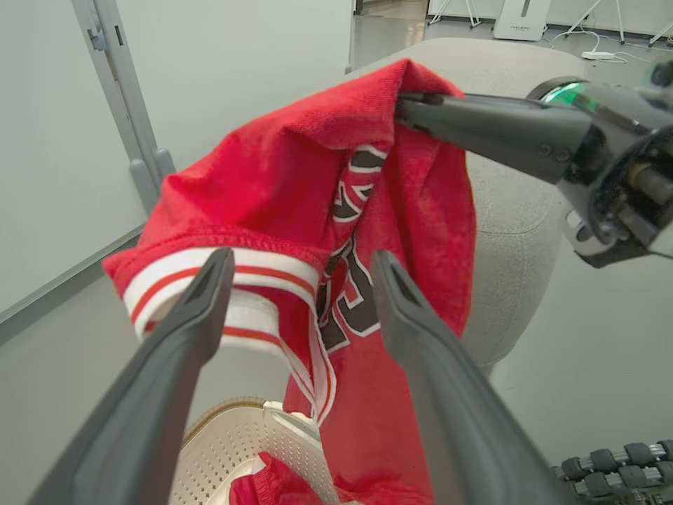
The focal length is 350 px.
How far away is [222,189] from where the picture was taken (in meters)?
0.145

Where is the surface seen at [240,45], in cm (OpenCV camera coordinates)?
(-25.1, -55.1, 86.4)

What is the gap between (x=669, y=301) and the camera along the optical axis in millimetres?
779

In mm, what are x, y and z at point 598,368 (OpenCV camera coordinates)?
(461, 205, 656)

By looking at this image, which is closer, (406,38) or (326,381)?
(326,381)

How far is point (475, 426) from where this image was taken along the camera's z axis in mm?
61

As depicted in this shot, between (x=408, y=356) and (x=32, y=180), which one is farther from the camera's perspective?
(x=32, y=180)

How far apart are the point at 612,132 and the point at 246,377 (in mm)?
604

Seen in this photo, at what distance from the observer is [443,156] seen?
0.498ft

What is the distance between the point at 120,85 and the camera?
0.633 m

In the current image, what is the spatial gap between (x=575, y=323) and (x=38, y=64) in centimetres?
109.5

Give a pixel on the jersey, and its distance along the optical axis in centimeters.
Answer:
(277, 183), 14.0 centimeters

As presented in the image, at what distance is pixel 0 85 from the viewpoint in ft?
1.506

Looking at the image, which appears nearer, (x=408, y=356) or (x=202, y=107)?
(x=408, y=356)

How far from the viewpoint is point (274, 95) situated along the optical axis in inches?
41.41

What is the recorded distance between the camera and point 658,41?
2718 millimetres

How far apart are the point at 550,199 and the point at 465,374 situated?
1.560ft

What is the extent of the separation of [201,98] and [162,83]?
0.383 ft
